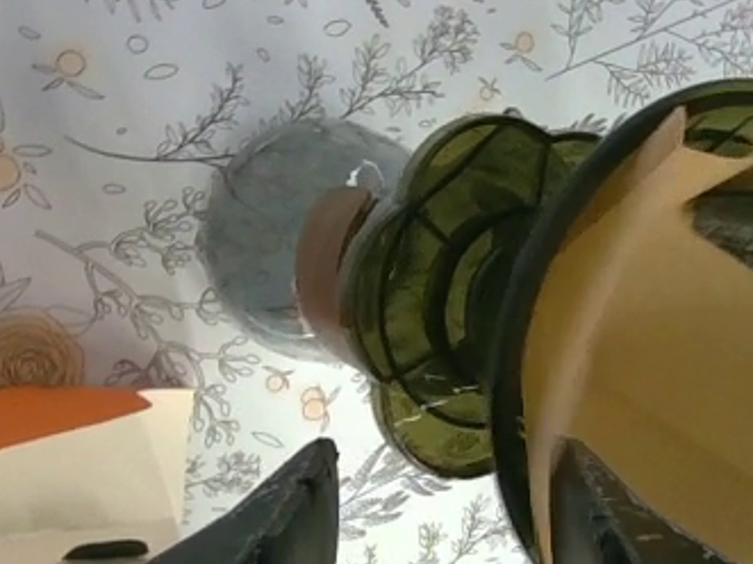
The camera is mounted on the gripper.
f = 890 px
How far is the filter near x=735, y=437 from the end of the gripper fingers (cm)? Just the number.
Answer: 6.4
